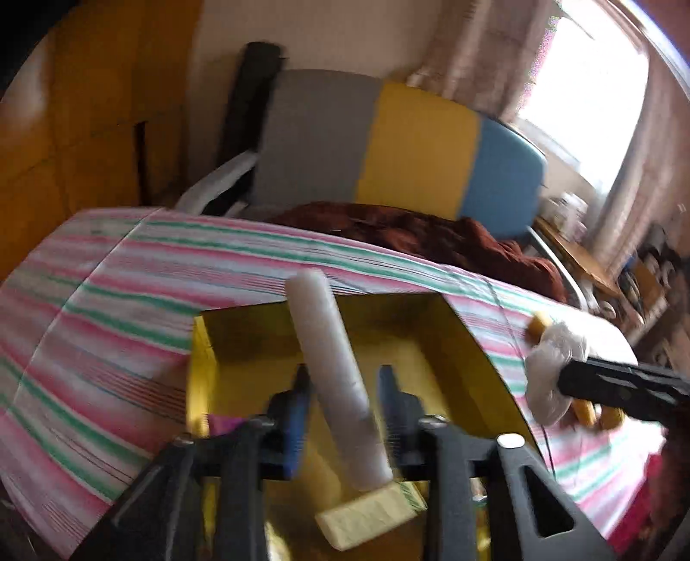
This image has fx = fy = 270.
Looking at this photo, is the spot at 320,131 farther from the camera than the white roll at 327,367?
Yep
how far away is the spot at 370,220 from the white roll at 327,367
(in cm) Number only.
56.7
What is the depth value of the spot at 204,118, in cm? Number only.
90.4
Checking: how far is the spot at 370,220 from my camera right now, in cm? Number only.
61.9
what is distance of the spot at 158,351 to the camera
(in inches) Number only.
9.0
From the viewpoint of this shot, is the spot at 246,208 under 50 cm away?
Nope
